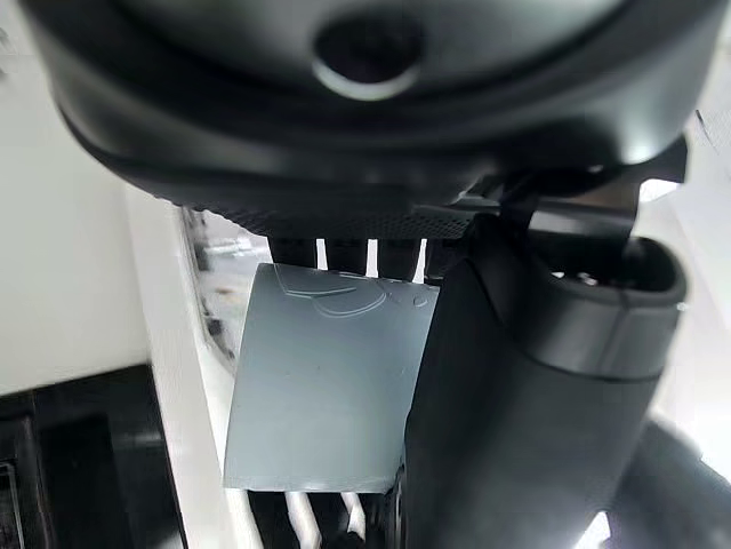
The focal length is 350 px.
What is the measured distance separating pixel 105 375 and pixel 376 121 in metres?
0.399

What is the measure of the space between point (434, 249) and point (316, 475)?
0.254ft

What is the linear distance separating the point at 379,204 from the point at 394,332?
2.10 inches

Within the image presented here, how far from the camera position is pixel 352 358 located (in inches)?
4.07

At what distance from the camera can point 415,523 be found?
0.086 m

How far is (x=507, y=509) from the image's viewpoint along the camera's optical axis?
0.227 ft

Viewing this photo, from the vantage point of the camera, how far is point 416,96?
0.048 m

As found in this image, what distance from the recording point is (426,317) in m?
0.110

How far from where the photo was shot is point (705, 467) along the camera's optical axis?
74mm

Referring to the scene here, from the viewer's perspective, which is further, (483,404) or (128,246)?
(128,246)

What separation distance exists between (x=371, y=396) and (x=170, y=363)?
12.05 inches

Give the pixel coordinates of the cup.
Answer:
(320, 389)

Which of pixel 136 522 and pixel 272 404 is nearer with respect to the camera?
pixel 272 404

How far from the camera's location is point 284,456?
0.097 m

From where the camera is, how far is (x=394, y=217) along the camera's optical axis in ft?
0.259

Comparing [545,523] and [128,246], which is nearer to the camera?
[545,523]

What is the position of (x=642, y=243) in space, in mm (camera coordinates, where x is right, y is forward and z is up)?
(44, 58, 8)

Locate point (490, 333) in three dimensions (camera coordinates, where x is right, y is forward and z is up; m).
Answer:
(0.020, 0.062, -0.008)
